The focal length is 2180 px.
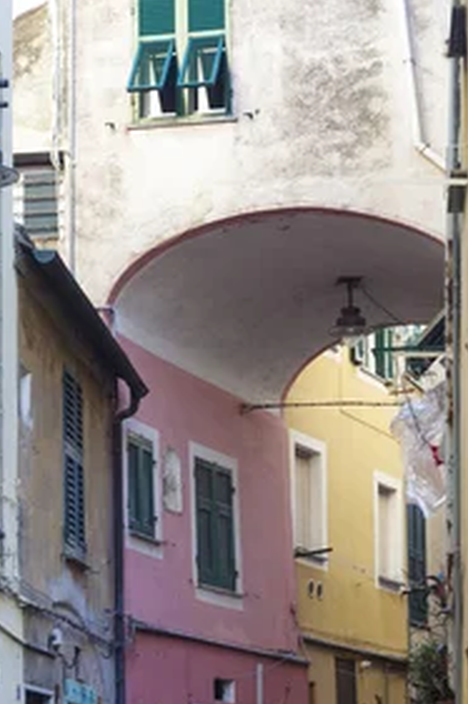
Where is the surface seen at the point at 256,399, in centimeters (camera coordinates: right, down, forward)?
(27, 56, 2587)

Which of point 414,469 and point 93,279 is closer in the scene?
point 414,469

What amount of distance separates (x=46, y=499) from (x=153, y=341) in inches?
231

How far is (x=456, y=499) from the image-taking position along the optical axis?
12646 mm

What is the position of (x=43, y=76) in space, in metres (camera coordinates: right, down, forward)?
(-1.95, -2.81, 22.52)

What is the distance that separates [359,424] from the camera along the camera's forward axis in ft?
95.2

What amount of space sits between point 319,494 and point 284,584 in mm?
1886

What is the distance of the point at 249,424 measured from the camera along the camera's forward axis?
25.7 metres

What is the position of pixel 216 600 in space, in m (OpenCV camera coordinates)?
(-0.20, 2.75, 24.08)

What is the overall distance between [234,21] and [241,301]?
10.7ft

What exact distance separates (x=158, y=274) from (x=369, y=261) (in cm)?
217

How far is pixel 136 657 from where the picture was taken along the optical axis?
843 inches

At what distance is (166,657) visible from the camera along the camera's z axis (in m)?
22.3

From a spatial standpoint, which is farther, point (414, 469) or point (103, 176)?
point (103, 176)

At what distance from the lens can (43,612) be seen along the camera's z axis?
16803mm

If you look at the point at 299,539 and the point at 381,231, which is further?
the point at 299,539

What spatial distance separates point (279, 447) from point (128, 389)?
548 centimetres

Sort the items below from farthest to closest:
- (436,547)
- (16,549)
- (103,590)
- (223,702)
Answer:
(436,547)
(223,702)
(103,590)
(16,549)

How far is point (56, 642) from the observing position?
17.3 meters

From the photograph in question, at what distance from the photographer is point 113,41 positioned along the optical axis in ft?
72.0

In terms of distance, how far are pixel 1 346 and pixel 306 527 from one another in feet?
40.3

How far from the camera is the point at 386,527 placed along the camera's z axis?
30.1 m

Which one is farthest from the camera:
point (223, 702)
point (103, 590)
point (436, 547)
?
point (436, 547)
